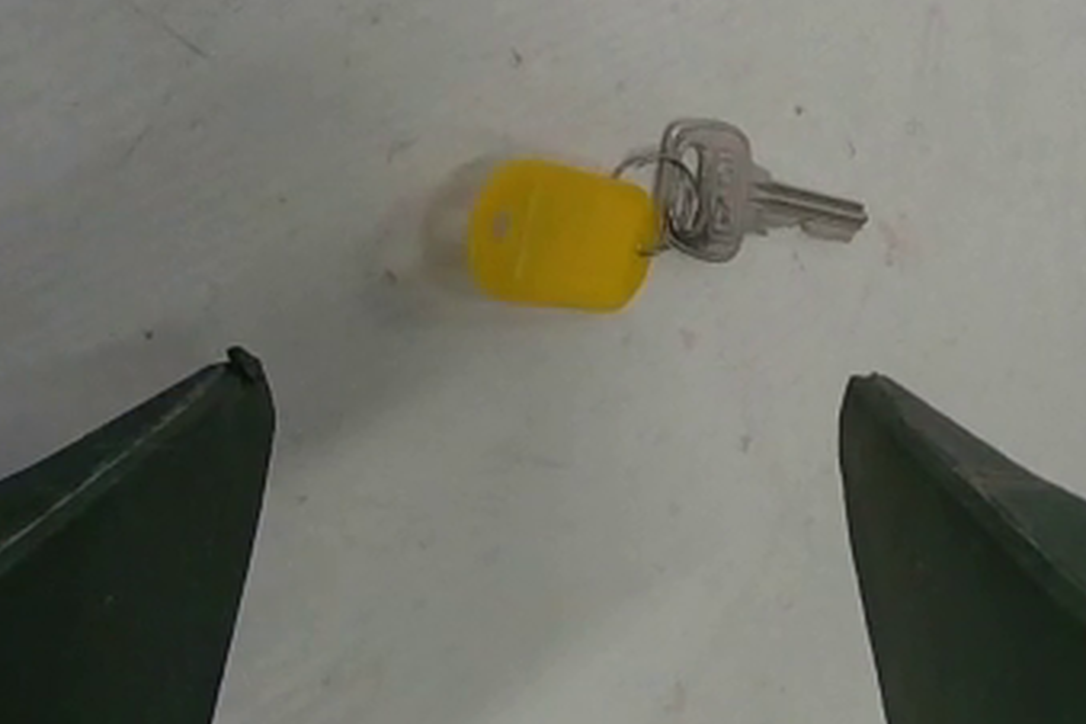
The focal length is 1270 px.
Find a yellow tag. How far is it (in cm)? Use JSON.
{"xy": [565, 235], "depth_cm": 19.8}
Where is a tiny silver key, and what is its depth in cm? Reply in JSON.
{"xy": [712, 197], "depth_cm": 22.4}
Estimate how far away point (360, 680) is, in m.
0.202
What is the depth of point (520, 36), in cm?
20.0
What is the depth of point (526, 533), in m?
0.216
